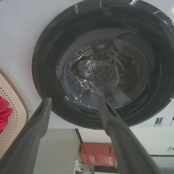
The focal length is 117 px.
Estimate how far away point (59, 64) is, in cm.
38.8
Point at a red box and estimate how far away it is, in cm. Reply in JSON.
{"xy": [97, 154], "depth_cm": 142.1}
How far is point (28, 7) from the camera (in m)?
0.311
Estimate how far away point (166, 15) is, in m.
0.263
